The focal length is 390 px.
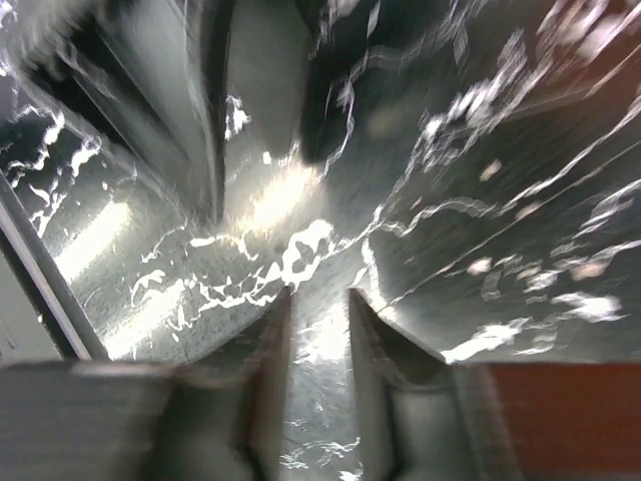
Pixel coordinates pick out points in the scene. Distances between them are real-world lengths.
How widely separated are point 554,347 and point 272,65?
21.8 cm

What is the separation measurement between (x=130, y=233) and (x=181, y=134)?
0.176 meters

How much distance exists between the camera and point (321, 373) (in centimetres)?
23.9

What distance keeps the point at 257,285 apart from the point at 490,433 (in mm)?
222

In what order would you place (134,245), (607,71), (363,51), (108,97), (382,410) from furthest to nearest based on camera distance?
(134,245) > (363,51) > (607,71) > (108,97) > (382,410)

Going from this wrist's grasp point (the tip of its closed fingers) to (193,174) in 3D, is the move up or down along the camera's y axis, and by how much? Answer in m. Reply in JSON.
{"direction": "up", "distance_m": 0.045}

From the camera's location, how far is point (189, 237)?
26.3 centimetres

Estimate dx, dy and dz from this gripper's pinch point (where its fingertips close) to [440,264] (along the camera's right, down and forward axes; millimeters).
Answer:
(64, -9, 61)

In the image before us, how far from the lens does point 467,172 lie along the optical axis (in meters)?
0.201

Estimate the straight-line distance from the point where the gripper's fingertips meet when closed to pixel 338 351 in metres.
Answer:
0.096

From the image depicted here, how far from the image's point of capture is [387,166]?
214 mm

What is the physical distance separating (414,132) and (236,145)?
0.355ft

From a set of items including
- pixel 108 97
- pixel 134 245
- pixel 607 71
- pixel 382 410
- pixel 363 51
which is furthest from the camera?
pixel 134 245

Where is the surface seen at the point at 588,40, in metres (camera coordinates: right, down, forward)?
(0.122, -0.094, 0.179)

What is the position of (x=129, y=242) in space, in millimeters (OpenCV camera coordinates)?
(-140, -2, 280)

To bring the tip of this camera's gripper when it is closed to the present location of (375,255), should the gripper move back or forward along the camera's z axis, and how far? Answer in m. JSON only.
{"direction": "forward", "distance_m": 0.072}

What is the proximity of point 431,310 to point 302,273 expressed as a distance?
7.7 cm

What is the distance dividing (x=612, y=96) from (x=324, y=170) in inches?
5.64

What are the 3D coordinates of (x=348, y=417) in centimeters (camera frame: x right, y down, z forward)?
(1.4, 10.4, 23.6)

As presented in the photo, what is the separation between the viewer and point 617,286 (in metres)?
0.184

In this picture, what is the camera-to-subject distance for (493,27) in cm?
19.1

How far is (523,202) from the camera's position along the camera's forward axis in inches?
7.63

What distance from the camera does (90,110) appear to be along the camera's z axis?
0.130m

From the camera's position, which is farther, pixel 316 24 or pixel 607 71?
pixel 316 24

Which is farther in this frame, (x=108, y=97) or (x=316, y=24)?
(x=316, y=24)

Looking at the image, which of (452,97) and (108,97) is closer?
(108,97)

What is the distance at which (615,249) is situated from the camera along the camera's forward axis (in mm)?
183
